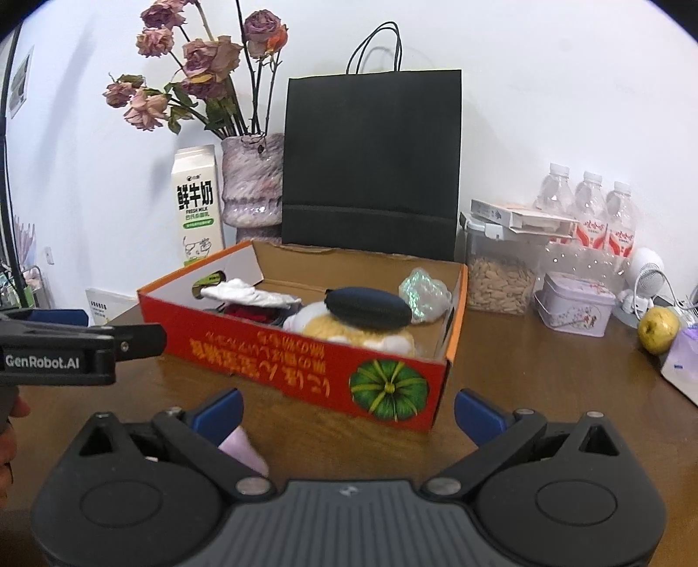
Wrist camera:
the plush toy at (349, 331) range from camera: 266 mm
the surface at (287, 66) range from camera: 452 mm
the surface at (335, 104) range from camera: 376 mm
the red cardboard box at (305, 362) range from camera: 244 mm
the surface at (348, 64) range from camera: 420 mm
